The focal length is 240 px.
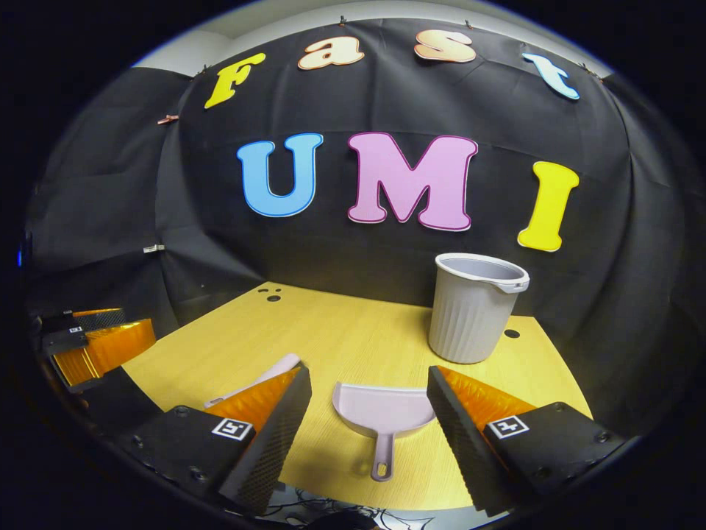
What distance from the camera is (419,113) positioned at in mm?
484

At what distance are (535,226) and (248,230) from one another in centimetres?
95.1

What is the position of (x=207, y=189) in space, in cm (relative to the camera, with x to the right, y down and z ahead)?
(-59.4, -34.8, 77.9)

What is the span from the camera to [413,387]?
1.353ft

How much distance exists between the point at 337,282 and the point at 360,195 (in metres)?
0.336

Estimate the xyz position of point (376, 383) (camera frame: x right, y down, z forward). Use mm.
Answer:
(46, 277, 430)

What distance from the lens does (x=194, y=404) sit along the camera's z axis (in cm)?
31.3

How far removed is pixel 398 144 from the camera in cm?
54.5

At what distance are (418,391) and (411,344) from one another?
193 mm

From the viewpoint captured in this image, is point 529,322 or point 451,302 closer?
point 451,302

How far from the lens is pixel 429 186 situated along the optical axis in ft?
1.892

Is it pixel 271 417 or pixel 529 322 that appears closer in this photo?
pixel 271 417

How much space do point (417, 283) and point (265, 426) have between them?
2.245 feet

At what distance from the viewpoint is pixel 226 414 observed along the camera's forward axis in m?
0.073

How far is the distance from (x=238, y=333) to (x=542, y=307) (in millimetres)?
982

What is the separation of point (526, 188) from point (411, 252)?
1.335 ft

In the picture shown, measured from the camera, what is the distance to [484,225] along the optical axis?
572 millimetres

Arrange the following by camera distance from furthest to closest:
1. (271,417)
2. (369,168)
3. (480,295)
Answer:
(369,168) > (480,295) > (271,417)

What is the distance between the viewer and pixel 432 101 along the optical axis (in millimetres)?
454

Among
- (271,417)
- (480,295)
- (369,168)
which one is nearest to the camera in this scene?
(271,417)

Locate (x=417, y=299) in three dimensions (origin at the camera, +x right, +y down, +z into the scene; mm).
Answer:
(208, 126, 734)

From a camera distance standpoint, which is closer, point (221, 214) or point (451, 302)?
point (451, 302)

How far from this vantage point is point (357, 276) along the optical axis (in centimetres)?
76.0
